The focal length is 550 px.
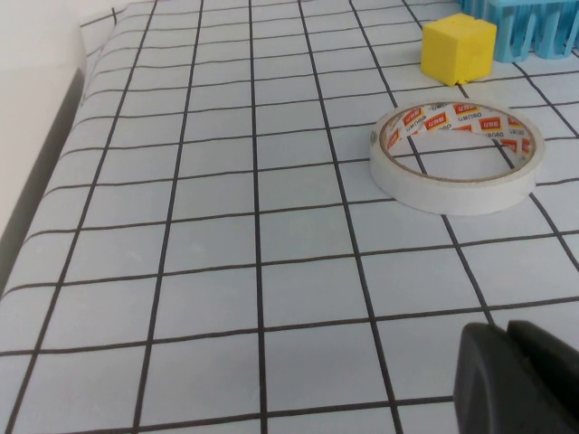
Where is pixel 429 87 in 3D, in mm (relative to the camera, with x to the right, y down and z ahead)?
(109, -108, 440)

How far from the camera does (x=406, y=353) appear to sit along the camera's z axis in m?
0.245

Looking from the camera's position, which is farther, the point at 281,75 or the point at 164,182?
the point at 281,75

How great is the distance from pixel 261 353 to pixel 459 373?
145 mm

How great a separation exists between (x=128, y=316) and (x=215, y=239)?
0.066 meters

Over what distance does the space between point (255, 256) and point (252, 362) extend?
6.9 cm

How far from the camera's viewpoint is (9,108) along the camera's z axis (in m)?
0.578

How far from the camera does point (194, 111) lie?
1.428ft

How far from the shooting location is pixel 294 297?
0.275m

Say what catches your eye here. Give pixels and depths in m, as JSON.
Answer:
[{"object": "yellow cube", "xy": [459, 47], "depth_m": 0.417}, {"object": "tape roll", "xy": [457, 154], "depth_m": 0.364}]

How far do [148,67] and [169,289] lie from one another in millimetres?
292

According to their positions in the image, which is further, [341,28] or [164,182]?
[341,28]

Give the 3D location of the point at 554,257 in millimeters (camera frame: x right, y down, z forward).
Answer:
(134, 18, 284)

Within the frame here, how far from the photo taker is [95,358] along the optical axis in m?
0.253

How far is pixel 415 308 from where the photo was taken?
0.866ft

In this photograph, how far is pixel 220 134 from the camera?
405 mm

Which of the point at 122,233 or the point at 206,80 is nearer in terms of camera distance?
the point at 122,233

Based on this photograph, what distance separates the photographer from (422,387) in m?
0.231
